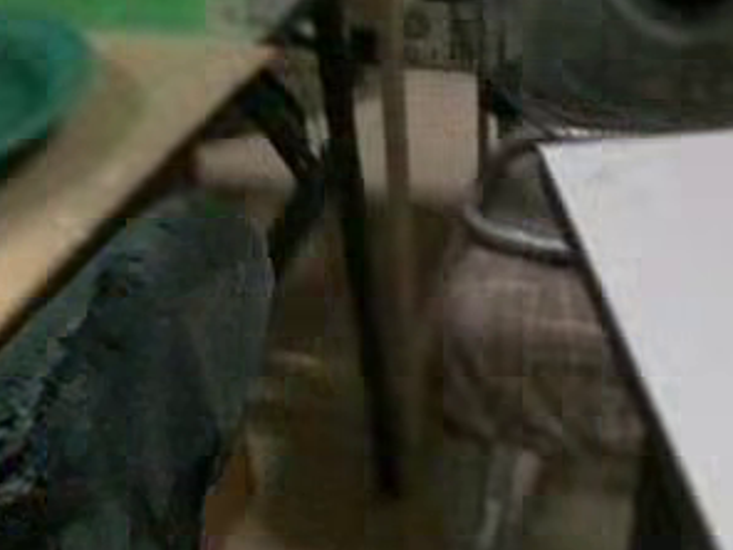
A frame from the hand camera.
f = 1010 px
Q1. Work out how far pixel (449, 402) is from the camera's viewpoint.
A. 54.2cm
B. 85.3cm
C. 134.2cm
D. 34.5cm
A1. B

Q2. Say the depth of pixel (85, 26).
A. 205.8cm
B. 59.7cm
C. 110.9cm
D. 382.1cm
A2. B

Q3. depth check: pixel (620, 184) beyond pixel (503, 499)?
A. Yes
B. No
A3. B

